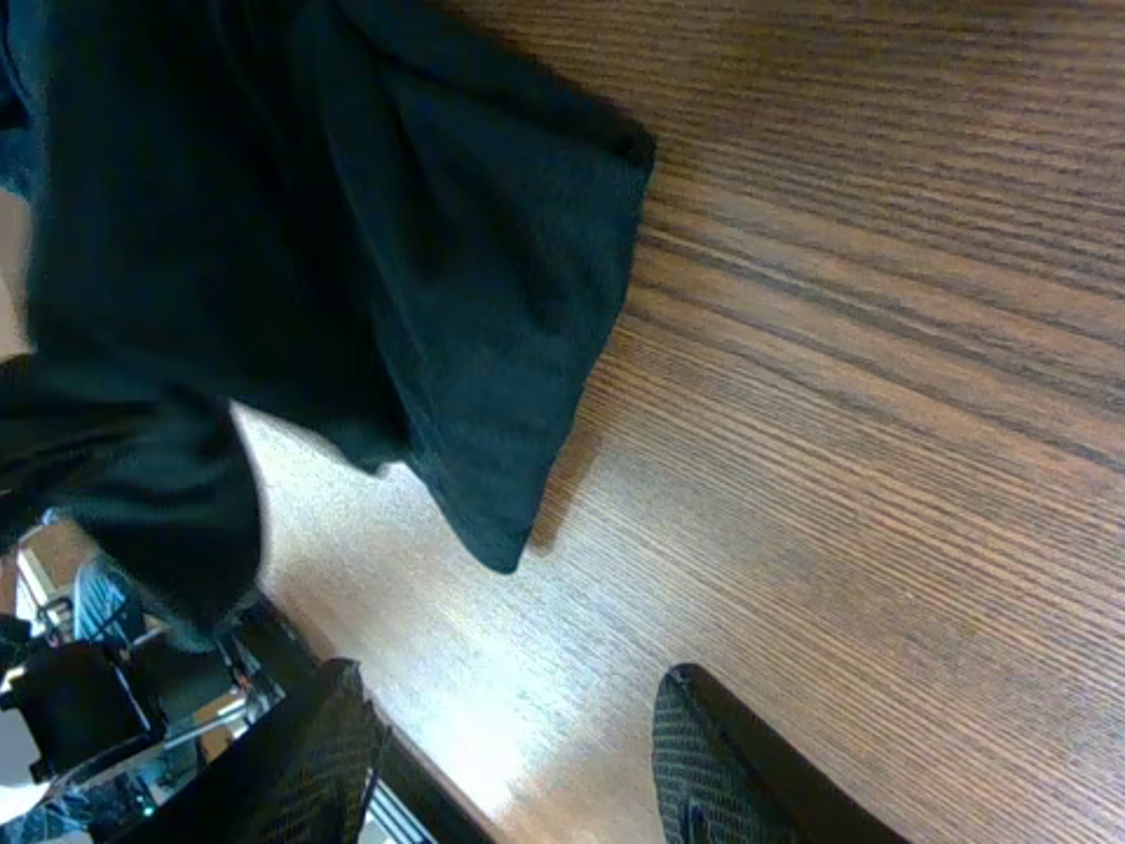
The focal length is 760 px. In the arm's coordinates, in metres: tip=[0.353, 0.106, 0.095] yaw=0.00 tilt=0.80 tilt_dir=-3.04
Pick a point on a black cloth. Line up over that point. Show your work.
Black cloth: pixel (331, 191)
Spot straight below the gripper: (873, 417)
Offset right in the picture ≈ -0.158 m
Offset up in the picture ≈ 0.027 m
Picture right, in the arm's axes = (cos(yaw), sin(yaw)) = (cos(0.00), sin(0.00)) = (1.000, 0.000)
Picture up, in the arm's axes = (-sin(yaw), cos(yaw)) = (0.000, 1.000)
Move = offset right * picture right + offset up * picture up = -0.158 * (1.000, 0.000) + 0.027 * (0.000, 1.000) = (-0.158, 0.027) m
Target = tip + move = (0.353, 0.106) + (-0.158, 0.027) = (0.195, 0.133) m
Distance to move = sqrt((-0.158)^2 + 0.027^2) = 0.160 m
Lined up already (within 0.02 m)? 0.160 >= 0.02, so no
